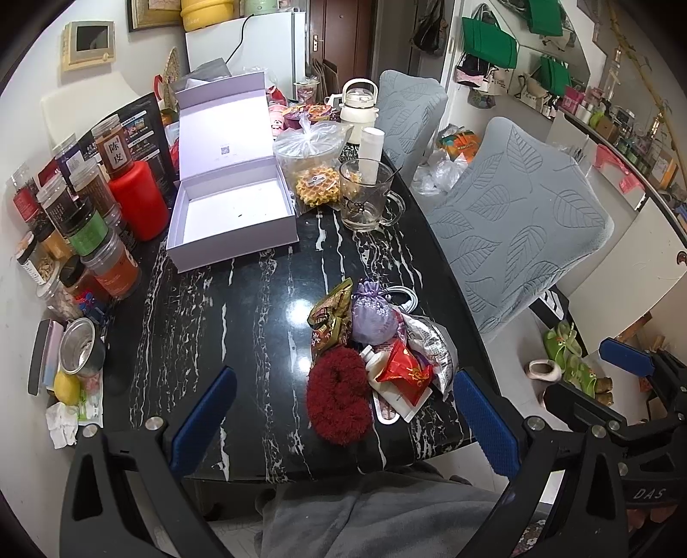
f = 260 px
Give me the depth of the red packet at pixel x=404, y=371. about 27.2 cm
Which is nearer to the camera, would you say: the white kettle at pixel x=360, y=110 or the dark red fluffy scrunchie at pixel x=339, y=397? the dark red fluffy scrunchie
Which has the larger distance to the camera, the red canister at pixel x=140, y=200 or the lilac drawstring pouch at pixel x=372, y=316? the red canister
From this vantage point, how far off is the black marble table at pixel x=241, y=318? about 35.5 cm
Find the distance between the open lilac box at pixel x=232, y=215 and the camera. about 47.4 cm
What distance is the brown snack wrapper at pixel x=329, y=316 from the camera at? about 29.5 cm
